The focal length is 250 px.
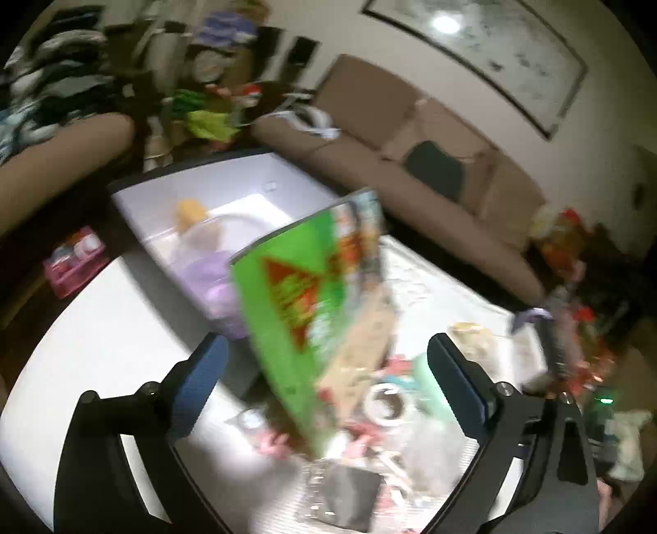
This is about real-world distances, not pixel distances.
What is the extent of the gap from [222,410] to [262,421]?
0.046 meters

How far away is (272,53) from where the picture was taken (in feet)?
4.302

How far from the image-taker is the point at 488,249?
112.1cm

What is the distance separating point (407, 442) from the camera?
0.253m

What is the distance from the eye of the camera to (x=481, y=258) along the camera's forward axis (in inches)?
43.17

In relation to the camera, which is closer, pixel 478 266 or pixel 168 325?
pixel 168 325

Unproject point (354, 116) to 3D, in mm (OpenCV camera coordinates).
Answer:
(175, -909, 1368)

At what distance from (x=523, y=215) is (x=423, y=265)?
1382 mm

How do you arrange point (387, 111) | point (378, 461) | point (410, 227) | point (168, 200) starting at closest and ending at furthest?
1. point (378, 461)
2. point (168, 200)
3. point (410, 227)
4. point (387, 111)

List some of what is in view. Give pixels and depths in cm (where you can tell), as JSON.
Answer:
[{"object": "container", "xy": [246, 177], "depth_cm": 47.2}, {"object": "green bag", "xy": [304, 312]}]

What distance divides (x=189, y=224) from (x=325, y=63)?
1709mm

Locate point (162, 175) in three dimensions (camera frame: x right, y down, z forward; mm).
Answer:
(-236, -128, 295)

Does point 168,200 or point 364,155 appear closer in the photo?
point 168,200

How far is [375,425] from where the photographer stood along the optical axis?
253mm

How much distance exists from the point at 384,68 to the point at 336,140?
0.792m

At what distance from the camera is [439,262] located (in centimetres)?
115.0

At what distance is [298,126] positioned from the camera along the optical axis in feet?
3.425

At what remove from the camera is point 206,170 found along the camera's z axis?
37.0cm
